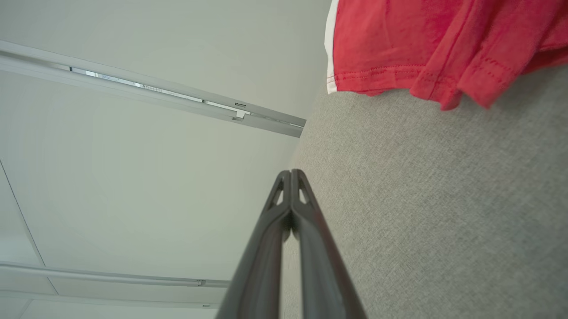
Estimate how far from the lens the spot at pixel [159, 305] is. A rough figure will do.
=> 1092 millimetres
How much deeper does the spot at pixel [390, 227] sit in the image than the spot at pixel [422, 84]? A rough figure will do.
=> 43 millimetres
What's the distance between the spot at pixel [218, 195] and the spot at pixel [390, 227]? A rough figure will do.
=> 746 millimetres
distance from the spot at pixel [159, 305] to the spot at pixel [316, 138]? A rough figure will do.
=> 1291 millimetres
